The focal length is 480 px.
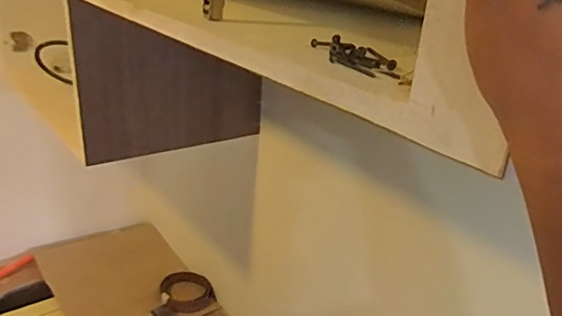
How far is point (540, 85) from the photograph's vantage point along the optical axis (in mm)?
177

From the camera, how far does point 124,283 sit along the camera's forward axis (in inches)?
58.69

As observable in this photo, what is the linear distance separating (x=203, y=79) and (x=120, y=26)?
0.184 meters

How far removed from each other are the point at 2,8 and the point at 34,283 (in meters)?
0.818

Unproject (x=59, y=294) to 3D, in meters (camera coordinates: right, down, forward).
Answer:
(-0.659, 0.406, 1.460)

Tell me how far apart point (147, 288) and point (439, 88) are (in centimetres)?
137.6

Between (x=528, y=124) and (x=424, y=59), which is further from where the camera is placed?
(x=424, y=59)

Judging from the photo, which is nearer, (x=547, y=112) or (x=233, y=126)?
(x=547, y=112)

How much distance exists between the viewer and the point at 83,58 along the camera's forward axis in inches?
32.63

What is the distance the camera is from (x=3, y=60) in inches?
54.01

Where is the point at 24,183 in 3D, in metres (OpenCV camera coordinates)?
(-0.809, 0.082, 1.566)

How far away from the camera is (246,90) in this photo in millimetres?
1024

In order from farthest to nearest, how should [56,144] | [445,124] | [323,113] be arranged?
[56,144], [323,113], [445,124]

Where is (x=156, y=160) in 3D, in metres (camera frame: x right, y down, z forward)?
(-0.430, 0.010, 1.700)

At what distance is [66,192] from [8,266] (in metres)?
0.282

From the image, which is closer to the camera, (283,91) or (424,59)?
(424,59)

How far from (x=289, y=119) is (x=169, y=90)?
0.838ft

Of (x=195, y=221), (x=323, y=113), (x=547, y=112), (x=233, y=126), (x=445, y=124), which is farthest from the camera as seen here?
(x=195, y=221)

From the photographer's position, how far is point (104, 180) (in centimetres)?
168.2

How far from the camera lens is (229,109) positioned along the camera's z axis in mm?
1023

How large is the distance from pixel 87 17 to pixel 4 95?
0.792 meters

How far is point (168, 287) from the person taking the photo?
146.9cm

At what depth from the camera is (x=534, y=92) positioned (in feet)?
0.592
